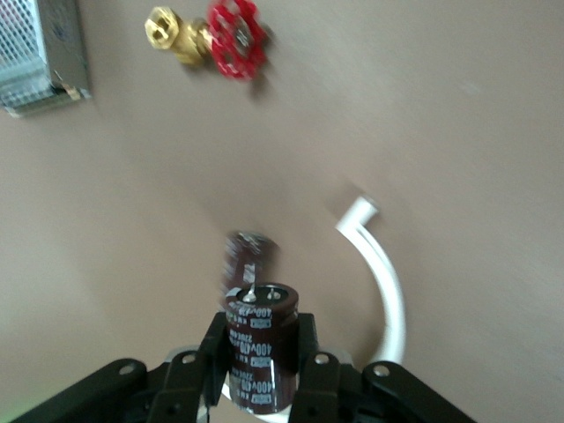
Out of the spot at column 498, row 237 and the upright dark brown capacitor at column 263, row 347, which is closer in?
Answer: the upright dark brown capacitor at column 263, row 347
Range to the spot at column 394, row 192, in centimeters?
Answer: 22.5 cm
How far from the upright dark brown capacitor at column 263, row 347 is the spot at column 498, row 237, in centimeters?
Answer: 16.4 cm
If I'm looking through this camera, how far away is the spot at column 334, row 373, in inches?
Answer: 4.3 in
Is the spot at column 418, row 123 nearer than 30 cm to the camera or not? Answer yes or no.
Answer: yes
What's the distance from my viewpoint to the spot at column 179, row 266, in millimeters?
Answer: 284 mm
